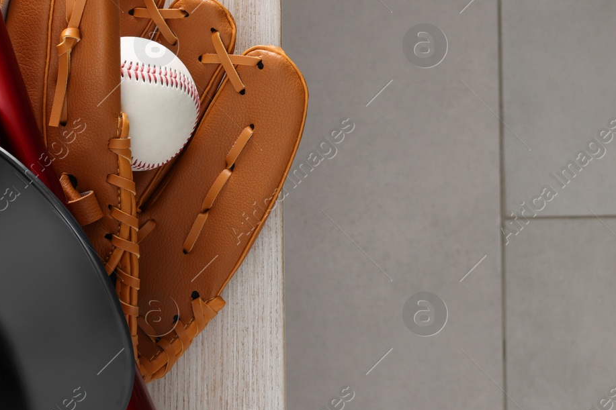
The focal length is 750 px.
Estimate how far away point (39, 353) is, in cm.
30.9
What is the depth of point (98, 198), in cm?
40.5
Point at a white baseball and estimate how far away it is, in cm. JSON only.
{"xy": [156, 101], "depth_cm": 41.1}
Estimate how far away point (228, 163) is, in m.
0.445
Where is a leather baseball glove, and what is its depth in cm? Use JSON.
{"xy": [89, 119], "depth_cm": 39.9}
